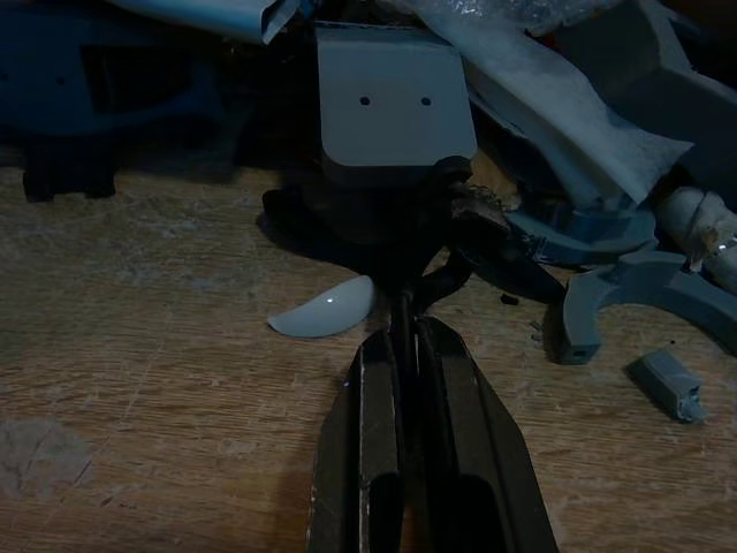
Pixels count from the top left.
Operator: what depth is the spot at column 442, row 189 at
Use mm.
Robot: 121
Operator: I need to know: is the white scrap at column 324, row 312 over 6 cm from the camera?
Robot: Yep.
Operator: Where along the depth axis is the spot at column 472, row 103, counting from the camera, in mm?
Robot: 172
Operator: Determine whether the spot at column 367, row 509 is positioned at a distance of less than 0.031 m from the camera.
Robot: Nope.
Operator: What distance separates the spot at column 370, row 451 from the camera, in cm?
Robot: 6.9
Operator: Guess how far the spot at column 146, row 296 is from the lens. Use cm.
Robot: 13.6
